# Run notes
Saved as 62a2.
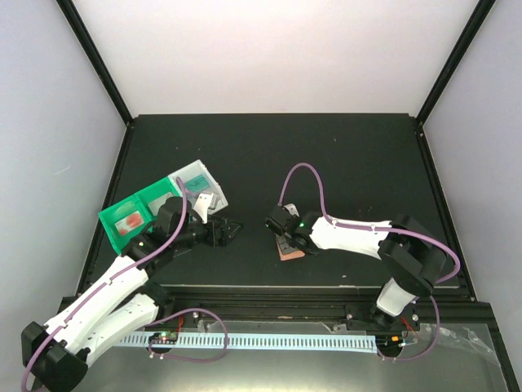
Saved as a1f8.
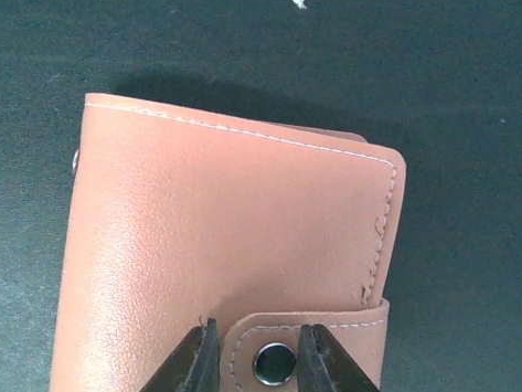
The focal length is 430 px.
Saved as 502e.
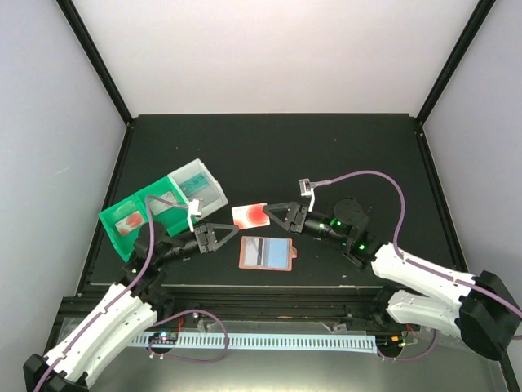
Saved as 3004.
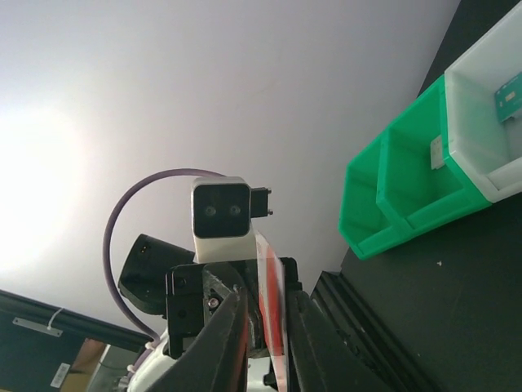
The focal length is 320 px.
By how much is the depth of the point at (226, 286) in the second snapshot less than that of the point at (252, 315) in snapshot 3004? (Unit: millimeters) 63 mm.
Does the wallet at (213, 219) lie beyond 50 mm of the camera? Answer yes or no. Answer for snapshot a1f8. Yes.
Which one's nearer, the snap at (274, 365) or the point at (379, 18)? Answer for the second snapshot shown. The snap at (274, 365).
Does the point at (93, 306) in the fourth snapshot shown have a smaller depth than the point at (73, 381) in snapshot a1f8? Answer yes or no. No.
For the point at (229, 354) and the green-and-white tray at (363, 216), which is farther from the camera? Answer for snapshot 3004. The green-and-white tray at (363, 216).
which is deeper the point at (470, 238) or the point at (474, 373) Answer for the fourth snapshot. The point at (470, 238).
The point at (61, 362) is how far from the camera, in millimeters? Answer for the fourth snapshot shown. Approx. 701 mm.
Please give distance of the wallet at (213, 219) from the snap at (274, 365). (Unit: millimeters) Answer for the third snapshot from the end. Approx. 35 mm.
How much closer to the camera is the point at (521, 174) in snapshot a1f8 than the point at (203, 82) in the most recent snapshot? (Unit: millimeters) 514 mm.
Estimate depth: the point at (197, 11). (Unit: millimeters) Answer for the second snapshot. Approx. 113 mm.
